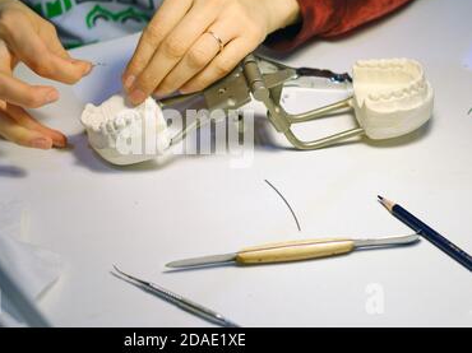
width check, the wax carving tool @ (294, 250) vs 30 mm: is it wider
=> no
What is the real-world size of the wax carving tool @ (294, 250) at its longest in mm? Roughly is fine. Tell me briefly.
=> It's about 168 mm long.
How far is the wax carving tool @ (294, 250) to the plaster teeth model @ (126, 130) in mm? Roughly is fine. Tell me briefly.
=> About 151 mm, straight-line.
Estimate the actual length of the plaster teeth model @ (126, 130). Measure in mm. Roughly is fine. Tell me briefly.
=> It measures roughly 65 mm.
